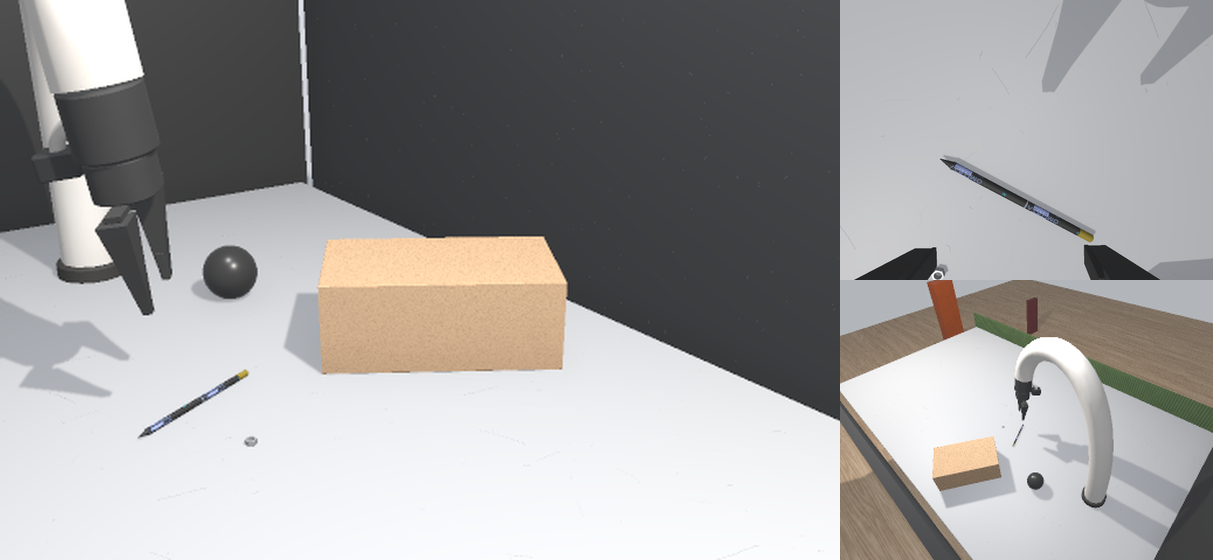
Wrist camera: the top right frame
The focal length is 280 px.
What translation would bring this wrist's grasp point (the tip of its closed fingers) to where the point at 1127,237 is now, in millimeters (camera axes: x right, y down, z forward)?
(99, 40, 135)

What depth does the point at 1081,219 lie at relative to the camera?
0.247 m

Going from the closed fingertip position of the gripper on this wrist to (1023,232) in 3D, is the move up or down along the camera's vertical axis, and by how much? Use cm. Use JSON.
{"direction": "down", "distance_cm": 3.2}

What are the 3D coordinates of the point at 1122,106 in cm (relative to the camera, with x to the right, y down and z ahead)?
(8.1, -2.8, 23.4)

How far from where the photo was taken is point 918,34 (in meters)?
0.213

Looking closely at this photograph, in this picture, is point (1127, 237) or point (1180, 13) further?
point (1127, 237)

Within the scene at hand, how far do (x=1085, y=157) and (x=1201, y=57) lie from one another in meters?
0.127

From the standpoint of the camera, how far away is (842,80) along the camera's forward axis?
0.214 metres

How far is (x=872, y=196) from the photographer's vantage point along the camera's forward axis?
22.9 cm

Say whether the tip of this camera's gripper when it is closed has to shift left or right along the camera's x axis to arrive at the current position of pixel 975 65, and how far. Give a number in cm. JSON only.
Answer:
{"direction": "left", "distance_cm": 3.3}

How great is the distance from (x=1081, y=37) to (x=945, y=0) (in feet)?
0.353

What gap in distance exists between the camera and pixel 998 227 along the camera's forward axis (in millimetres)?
242

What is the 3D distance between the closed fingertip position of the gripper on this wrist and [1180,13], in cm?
22.7

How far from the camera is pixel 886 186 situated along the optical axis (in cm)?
22.9

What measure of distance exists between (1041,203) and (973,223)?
2.36 inches

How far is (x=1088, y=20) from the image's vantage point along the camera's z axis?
8.68 inches

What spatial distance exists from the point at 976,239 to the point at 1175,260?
0.610 feet

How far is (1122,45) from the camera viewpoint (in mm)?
226

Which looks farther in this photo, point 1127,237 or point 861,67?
point 1127,237

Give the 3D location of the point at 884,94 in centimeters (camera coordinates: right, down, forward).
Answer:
(-11.1, -3.6, 21.8)

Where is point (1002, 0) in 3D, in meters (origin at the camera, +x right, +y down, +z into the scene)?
(-0.018, -0.106, 0.213)

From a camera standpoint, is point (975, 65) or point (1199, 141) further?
point (1199, 141)

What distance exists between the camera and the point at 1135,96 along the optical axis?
0.765 feet

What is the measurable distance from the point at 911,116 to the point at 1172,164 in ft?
0.736

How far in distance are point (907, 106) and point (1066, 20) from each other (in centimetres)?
14.3
